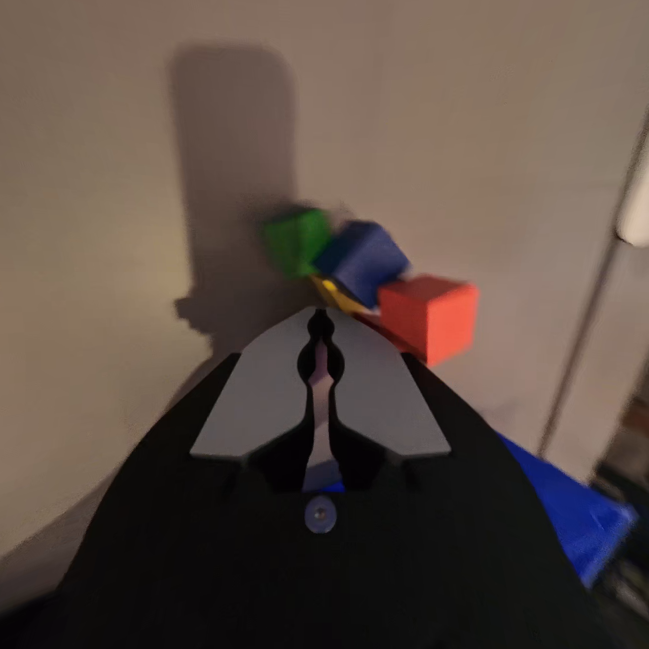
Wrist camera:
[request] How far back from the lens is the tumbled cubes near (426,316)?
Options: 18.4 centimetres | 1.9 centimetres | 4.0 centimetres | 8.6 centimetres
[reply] 8.6 centimetres
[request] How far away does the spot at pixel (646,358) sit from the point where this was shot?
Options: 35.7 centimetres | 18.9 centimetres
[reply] 35.7 centimetres
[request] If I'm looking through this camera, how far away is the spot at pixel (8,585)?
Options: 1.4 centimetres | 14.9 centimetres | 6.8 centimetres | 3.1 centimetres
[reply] 14.9 centimetres
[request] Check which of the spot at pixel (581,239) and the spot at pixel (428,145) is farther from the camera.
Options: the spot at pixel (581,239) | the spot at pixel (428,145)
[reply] the spot at pixel (581,239)
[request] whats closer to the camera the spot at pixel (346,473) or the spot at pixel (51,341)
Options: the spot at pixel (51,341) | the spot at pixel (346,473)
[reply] the spot at pixel (51,341)
